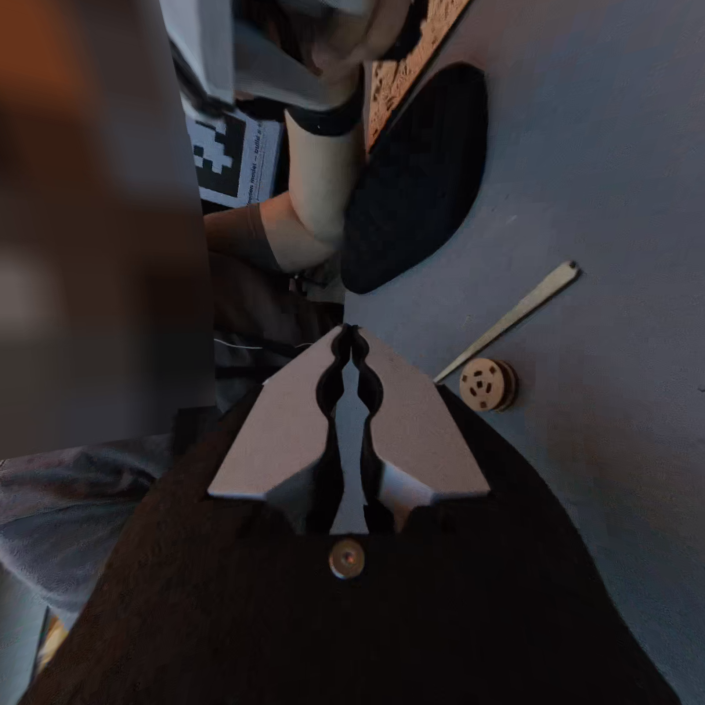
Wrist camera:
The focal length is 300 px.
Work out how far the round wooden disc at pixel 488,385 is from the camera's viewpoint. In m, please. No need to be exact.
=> Somewhere near 0.14 m.
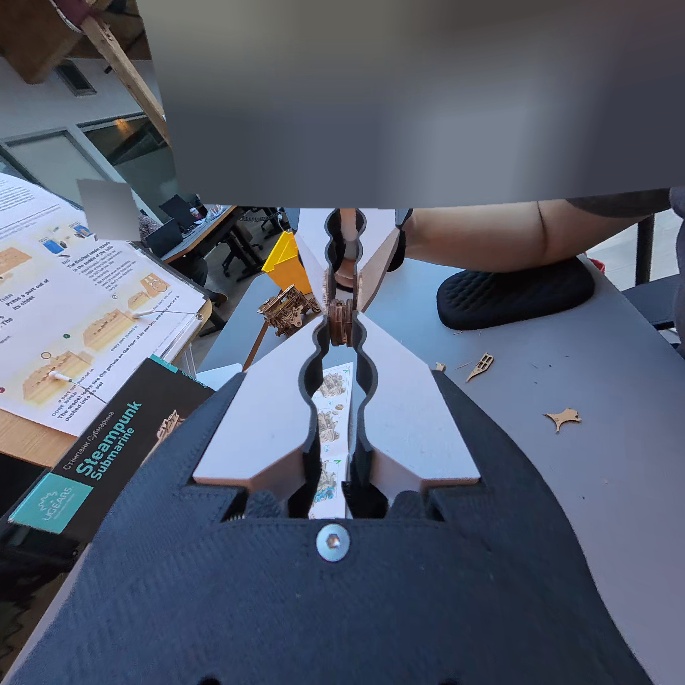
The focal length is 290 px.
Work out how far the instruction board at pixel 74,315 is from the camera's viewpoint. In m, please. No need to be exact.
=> Somewhere near 0.39 m.
